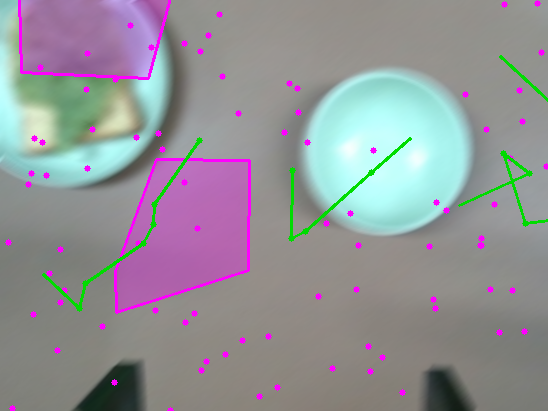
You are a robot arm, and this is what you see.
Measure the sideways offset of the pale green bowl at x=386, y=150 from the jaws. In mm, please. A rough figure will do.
76 mm right

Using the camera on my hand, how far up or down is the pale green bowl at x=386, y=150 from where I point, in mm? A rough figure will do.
93 mm up

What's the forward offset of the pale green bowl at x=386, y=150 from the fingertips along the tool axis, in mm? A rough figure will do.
285 mm

